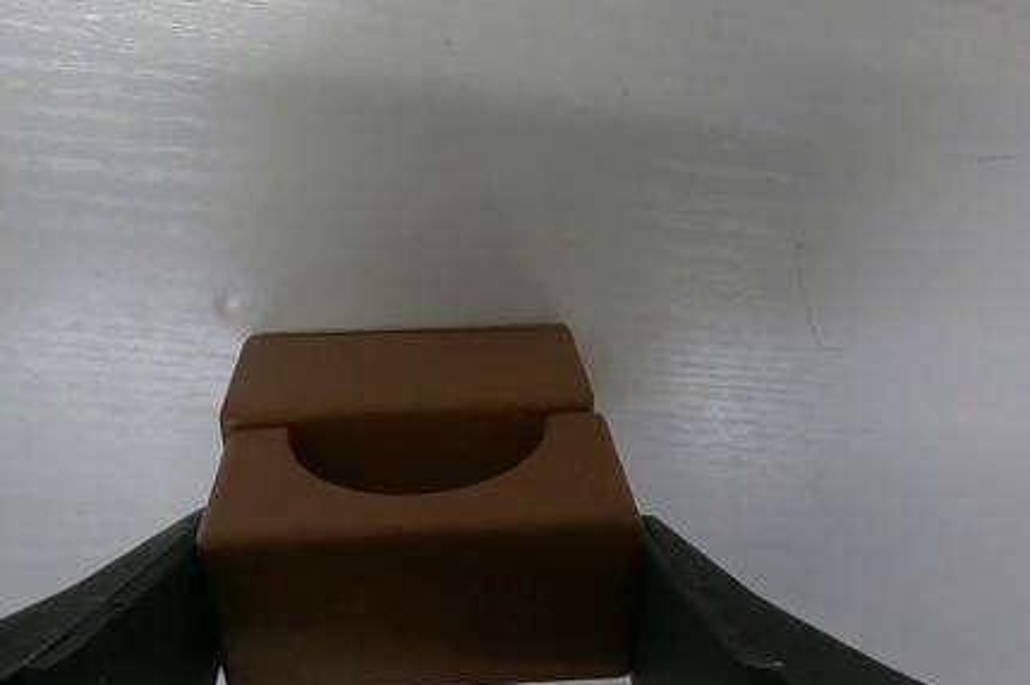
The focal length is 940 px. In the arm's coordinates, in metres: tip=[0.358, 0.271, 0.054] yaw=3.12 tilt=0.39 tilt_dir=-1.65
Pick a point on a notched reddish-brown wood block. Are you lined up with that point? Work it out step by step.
Notched reddish-brown wood block: pixel (422, 523)
Spot straight below the gripper: (425, 535)
Error right in the image ≈ 0.000 m
Error up in the image ≈ 0.014 m
Image right, in the arm's axes = (cos(yaw), sin(yaw)) = (cos(3.12), sin(3.12)) = (-1.000, 0.022)
Image up, in the arm's axes = (-sin(yaw), cos(yaw)) = (-0.022, -1.000)
Move = error right · image right + error up · image up = 0.000 · (-1.000, 0.022) + 0.014 · (-0.022, -1.000) = (0.000, -0.014) m
Target = tip + move = (0.358, 0.271) + (0.000, -0.014) = (0.358, 0.257) m
Distance to move = √(0.000² + (-0.014)²) = 0.014 m
Lined up (within 0.02 m)? 0.014 < 0.02, so yes
